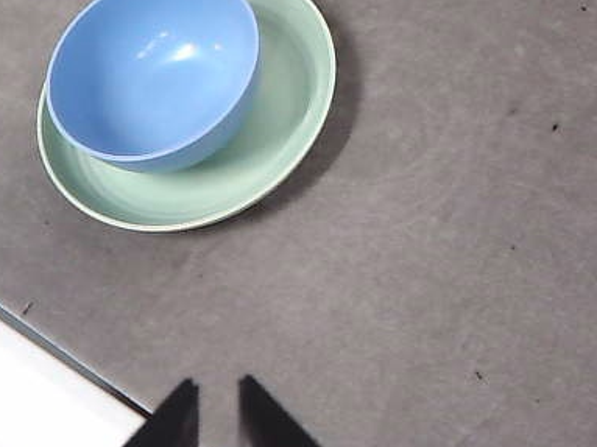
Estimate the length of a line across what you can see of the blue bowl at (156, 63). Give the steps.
Actual span ≈ 12.6 cm
Opposite edges: (49, 70), (254, 70)
Span in pixels = 254 − 49 = 205 px
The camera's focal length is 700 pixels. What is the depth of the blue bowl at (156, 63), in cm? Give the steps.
Depth = focal length × actual span ÷ span in pixels = 700 × 12.6 ÷ 205 = 43.0 cm
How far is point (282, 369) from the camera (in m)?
0.381
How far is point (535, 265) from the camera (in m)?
0.366
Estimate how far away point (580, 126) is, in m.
0.388
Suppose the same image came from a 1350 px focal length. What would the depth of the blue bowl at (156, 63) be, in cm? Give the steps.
Depth = focal length × actual span ÷ span in pixels = 1350 × 12.6 ÷ 205 = 83.0 cm
